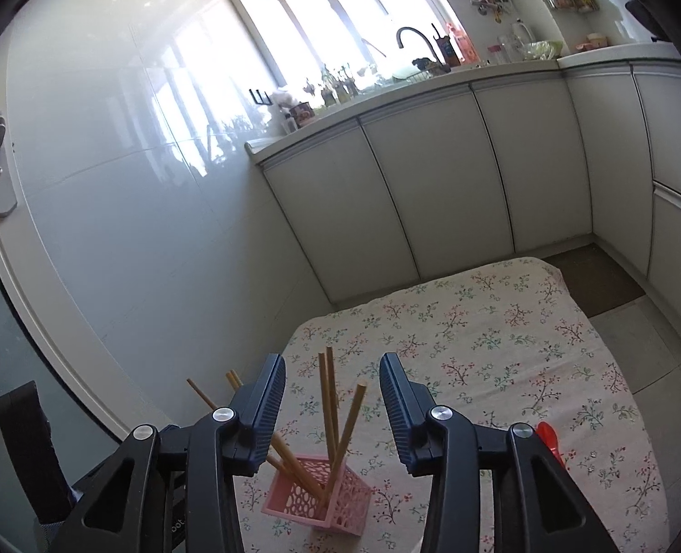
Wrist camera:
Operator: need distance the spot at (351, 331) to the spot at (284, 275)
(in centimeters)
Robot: approx. 44.8 centimeters
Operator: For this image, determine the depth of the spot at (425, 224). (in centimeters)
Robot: approx. 97.1 centimeters
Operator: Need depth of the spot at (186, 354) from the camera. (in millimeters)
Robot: approx. 514 millimeters
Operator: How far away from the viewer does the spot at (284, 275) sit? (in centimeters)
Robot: approx. 95.7 centimeters
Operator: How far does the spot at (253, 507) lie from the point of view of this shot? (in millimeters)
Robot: approx. 286 millimeters
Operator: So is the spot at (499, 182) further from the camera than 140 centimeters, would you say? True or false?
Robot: false
